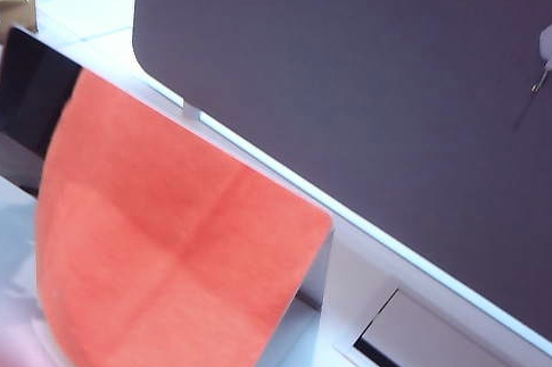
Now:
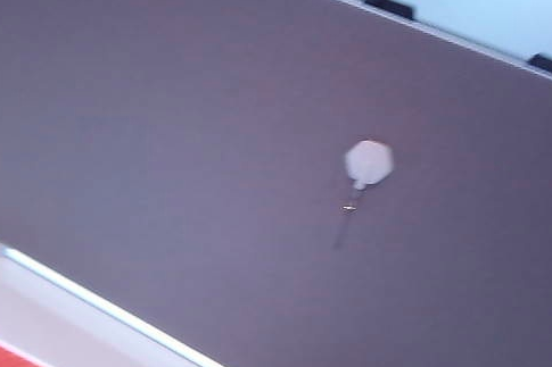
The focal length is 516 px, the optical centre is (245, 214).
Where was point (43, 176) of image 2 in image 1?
[236, 48]
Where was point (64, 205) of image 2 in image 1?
[251, 75]
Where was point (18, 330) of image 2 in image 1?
hidden
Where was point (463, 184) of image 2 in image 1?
out of view
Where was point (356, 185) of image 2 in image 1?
[546, 66]
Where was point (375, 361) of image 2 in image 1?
[534, 241]
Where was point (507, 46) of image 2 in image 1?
out of view
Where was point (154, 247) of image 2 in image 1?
[329, 118]
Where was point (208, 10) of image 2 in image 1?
out of view
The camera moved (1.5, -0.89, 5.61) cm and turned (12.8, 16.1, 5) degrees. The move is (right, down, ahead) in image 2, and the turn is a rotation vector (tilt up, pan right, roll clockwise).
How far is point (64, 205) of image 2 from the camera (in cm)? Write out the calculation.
In image 1: (251, 75)
Lens distortion: small
Corrected for the turn = (251, 75) rotated by (-12.8, -16.1, -5) degrees = (97, 197)
Shift in x = 97 - 64 = 33 px
Pixels from centre = 97 - 245 = -148 px
Depth = (focal length * move right - pixels from centre * move ahead) / shift = (516 * 1.5 - (-148) * 5.61) / 33 = (774 - (-830.28)) / 33 = 1604.28 / 33 = 48.6 cm
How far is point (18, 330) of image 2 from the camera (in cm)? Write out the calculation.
In image 1: hidden, so can't triangulate
Depth by eye: about 46.9 cm
